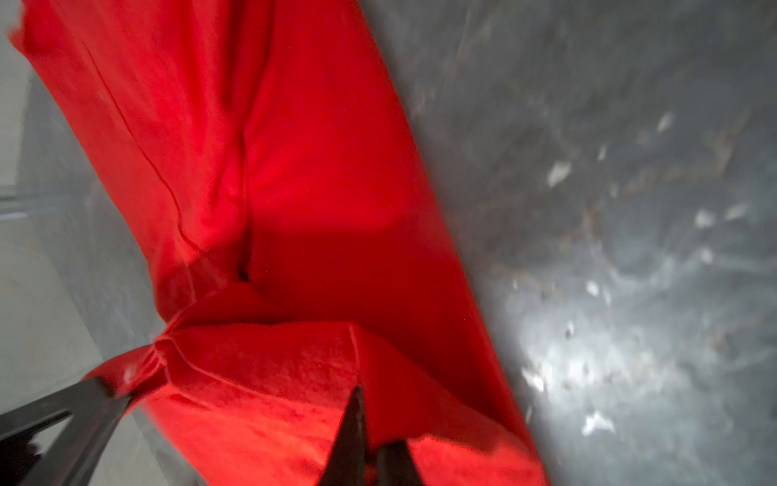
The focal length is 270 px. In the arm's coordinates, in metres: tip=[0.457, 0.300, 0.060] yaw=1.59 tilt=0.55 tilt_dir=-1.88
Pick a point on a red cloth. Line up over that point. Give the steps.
Red cloth: at (230, 107)
Where the gripper would land: (417, 328)
Gap right in the picture ≈ -0.090 m
Gap up in the picture ≈ 0.096 m
Picture right, in the arm's axes = (cos(yaw), sin(yaw)) = (cos(1.59), sin(1.59)) = (-0.019, 1.000)
Picture up, in the arm's axes = (-sin(yaw), cos(yaw)) = (-1.000, -0.019)
Move = gap right × picture right + gap up × picture up = -0.090 × (-0.019, 1.000) + 0.096 × (-1.000, -0.019) = (-0.094, -0.092) m
New position = tip + move = (0.457, 0.300) + (-0.094, -0.092) = (0.363, 0.208) m
Distance to move = √((-0.094)² + (-0.092)²) = 0.132 m
Lined up already (within 0.02 m)? 0.132 ≥ 0.02, so no
